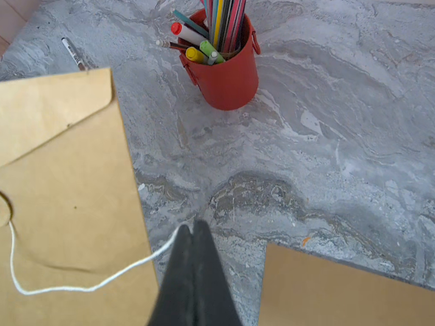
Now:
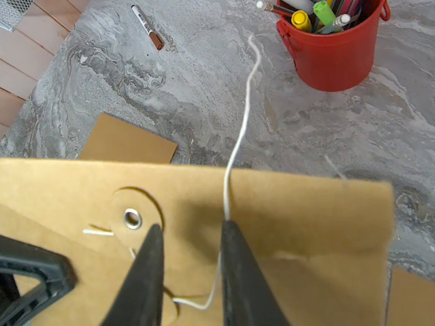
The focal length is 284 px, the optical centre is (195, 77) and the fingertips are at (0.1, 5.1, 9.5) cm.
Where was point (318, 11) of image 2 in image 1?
[202, 48]
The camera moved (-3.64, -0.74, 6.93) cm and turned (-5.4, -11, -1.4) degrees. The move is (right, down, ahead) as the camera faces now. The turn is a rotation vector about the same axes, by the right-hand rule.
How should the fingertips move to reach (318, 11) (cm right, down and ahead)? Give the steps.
Match in image 1: (202, 48)
Lens distortion: small
Without the rotation = (202, 48) rotated by (5.4, 11, 1.4) degrees = (259, 20)
Parallax in x = 259 - 318 = -59 px
Pixels from centre = 259 - 195 = 64 px
Depth = (focal length · move right - pixels from centre · move ahead) / parallax = (284 · (-3.64) - 64 · 6.93) / (-59) = (-1033.76 - 443.52) / (-59) = -1477.28 / (-59) = 25.0 cm
Right of the camera ≈ 10.8 cm
Down from the camera ≈ -5.4 cm
From the fingertips = (right, down, depth) - fingertips = (10.8, -5.4, 25.0) - (0.1, 5.1, 9.5) = (10.7, -10.5, 15.5) cm
Would the fingertips close on that exact spot? no
